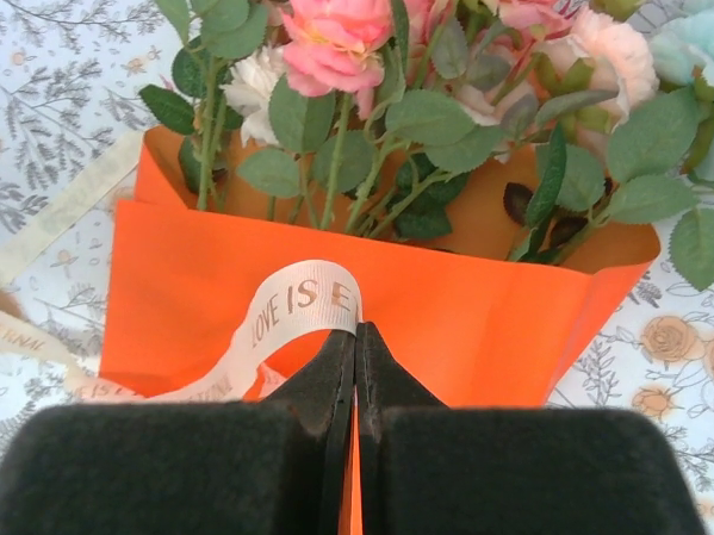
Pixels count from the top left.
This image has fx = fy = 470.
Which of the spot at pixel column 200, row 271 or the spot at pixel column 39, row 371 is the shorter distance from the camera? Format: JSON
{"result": "spot at pixel column 200, row 271"}

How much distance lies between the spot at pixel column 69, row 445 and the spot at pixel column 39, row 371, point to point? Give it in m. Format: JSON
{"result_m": 0.396}

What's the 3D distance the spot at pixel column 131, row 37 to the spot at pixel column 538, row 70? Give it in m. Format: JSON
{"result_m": 0.272}

